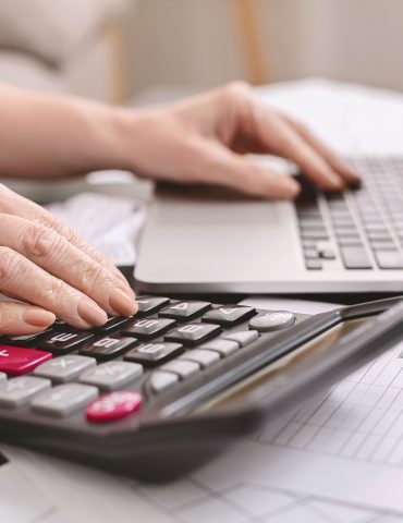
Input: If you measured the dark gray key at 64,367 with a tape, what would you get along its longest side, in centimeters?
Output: Roughly 1.8 centimeters.
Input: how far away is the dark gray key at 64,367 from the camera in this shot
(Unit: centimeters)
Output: 35.3 centimeters from the camera.
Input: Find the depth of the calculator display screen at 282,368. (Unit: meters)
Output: 0.344 meters.
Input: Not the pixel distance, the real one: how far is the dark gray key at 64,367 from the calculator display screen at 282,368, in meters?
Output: It's about 0.064 meters.
